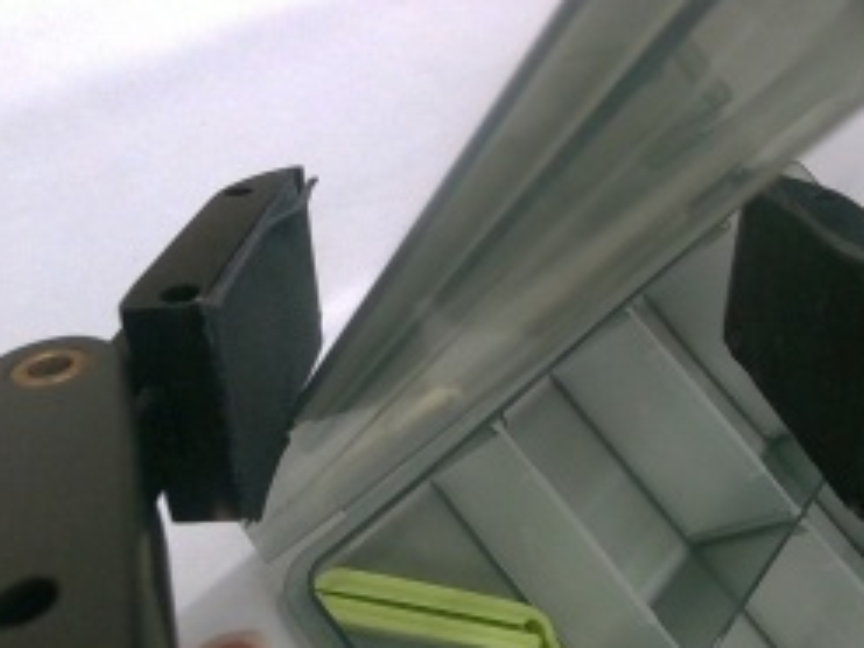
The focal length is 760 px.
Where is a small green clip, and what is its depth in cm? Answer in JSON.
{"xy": [379, 604], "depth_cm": 16.0}
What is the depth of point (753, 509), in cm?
18.2
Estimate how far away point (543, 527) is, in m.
0.16
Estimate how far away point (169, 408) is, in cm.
8.0
